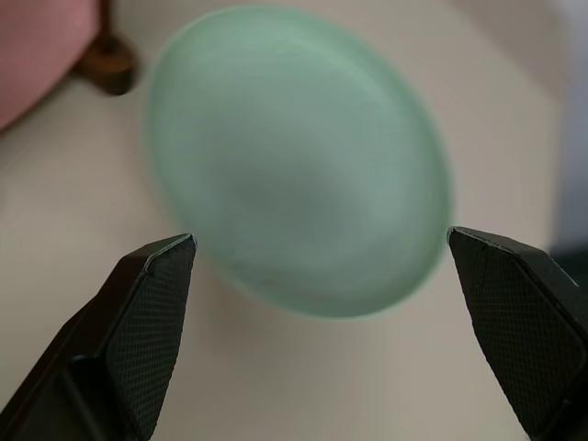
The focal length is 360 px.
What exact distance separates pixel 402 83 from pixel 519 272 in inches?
9.55

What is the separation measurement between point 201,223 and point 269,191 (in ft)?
0.150

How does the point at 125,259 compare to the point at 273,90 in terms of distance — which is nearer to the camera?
the point at 125,259

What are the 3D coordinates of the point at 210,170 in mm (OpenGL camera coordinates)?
(-42, 28, -199)

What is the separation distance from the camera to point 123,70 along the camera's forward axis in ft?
0.598

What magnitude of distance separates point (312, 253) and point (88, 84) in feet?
0.488

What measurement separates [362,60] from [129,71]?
0.171 metres

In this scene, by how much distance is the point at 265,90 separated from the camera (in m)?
0.234

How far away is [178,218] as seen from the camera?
7.10 inches

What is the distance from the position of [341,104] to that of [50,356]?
24.3 centimetres

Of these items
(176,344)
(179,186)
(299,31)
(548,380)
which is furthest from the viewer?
(299,31)

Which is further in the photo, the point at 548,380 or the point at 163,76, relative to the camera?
the point at 163,76

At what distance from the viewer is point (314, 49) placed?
10.33 inches

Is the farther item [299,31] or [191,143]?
[299,31]

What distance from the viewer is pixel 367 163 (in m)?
0.256

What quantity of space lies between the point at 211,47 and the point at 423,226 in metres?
0.183

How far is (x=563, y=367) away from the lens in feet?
0.198

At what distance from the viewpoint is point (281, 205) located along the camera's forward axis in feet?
0.689

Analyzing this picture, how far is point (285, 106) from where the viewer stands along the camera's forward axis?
23.6cm

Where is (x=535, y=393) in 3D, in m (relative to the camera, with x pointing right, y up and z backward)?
(0.046, -0.032, -0.067)

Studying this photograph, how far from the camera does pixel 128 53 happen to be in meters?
0.185

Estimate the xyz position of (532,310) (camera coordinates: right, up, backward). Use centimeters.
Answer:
(4.6, -1.7, -6.7)

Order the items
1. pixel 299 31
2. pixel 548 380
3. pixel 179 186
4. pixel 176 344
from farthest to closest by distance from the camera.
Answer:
1. pixel 299 31
2. pixel 179 186
3. pixel 176 344
4. pixel 548 380
